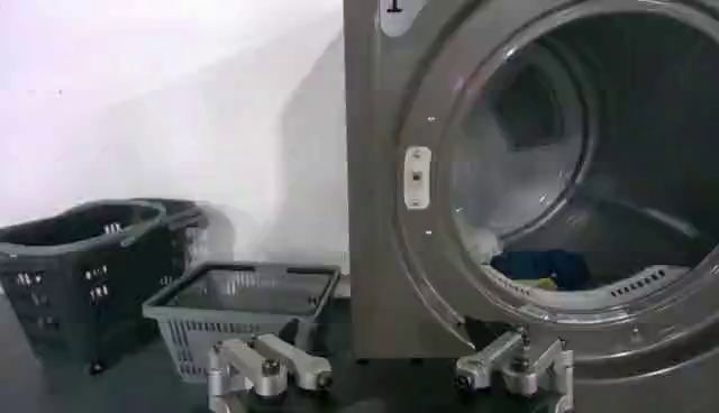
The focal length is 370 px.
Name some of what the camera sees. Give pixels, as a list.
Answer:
- navy cloth (540, 266)
- dryer (382, 168)

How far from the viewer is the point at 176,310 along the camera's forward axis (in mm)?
96

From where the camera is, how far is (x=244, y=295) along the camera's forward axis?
12.5 cm

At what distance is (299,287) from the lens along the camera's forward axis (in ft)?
0.404
